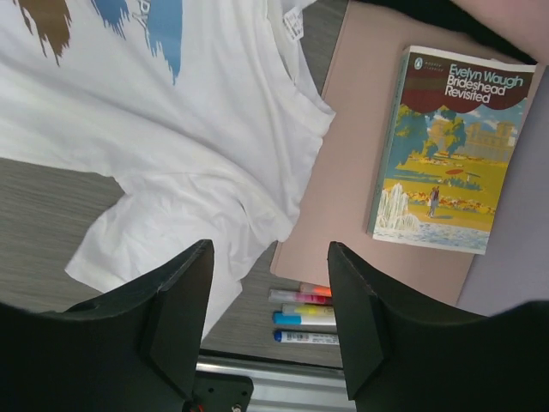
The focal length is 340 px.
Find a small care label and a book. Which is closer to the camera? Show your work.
Small care label: pixel (292, 19), depth ≈ 30.5 cm
Book: pixel (456, 116), depth ≈ 33.7 cm
Depths: 30.5 < 33.7
Answer: small care label
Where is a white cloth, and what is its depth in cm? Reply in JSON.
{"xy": [185, 107], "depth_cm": 30.9}
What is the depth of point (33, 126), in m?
0.283
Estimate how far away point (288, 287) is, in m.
0.380
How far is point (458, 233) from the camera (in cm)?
35.6
